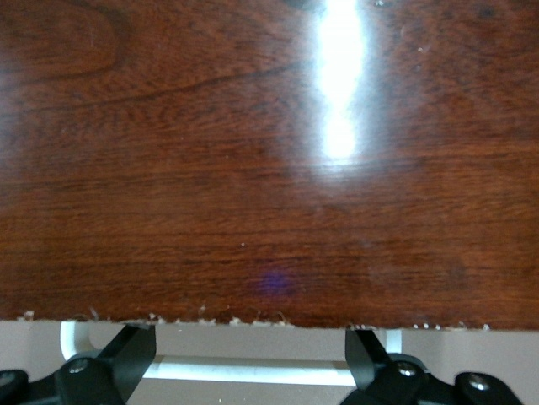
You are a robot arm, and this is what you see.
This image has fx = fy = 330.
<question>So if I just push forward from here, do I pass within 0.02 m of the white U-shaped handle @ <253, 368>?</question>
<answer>No.</answer>
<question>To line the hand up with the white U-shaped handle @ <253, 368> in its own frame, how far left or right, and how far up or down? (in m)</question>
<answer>The gripper should go 0.001 m to the left and 0.034 m down.</answer>
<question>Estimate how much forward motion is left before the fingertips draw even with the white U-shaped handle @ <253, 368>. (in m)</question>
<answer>That'd be 0.022 m.</answer>
